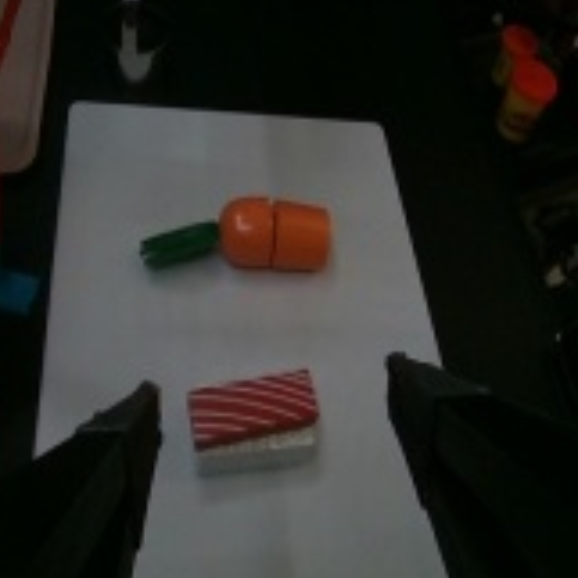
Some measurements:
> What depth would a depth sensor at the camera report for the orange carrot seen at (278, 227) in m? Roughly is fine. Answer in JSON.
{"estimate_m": 0.37}
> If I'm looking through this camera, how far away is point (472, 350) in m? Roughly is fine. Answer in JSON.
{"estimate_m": 0.39}
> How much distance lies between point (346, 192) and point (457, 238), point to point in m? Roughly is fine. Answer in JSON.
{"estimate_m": 0.09}
